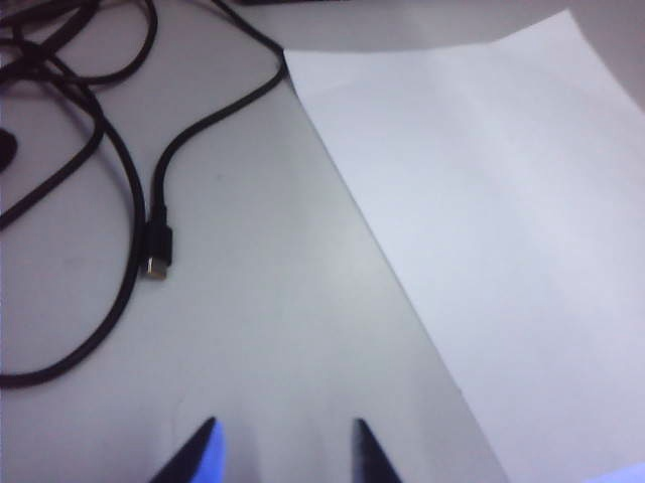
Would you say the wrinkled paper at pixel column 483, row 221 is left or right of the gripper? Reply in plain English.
Relative to the gripper, the wrinkled paper at pixel column 483, row 221 is on the right.

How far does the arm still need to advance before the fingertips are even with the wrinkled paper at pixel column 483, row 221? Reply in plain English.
The wrinkled paper at pixel column 483, row 221 lies ahead of the gripper tips, along the gripper axis, by 0.129 meters.

